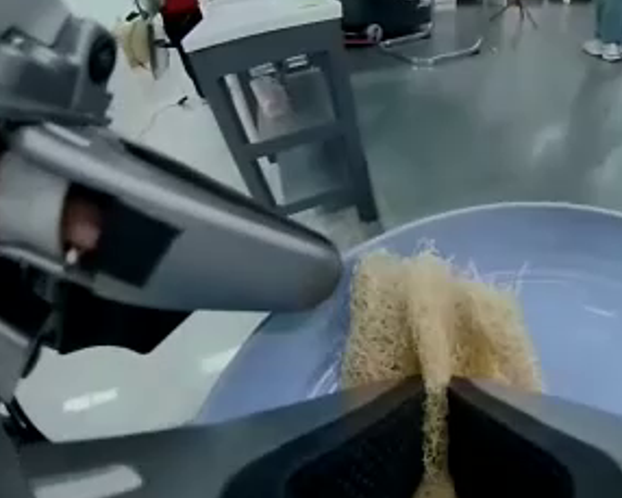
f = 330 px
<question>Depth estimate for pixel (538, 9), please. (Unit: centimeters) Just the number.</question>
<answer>199.7</answer>
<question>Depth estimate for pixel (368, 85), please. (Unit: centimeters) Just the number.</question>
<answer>148.6</answer>
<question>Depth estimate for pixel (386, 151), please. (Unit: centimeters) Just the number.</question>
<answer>113.0</answer>
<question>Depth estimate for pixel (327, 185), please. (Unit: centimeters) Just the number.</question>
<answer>119.0</answer>
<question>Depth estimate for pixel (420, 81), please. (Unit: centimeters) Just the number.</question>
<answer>140.0</answer>
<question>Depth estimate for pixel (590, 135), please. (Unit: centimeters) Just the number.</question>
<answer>86.0</answer>
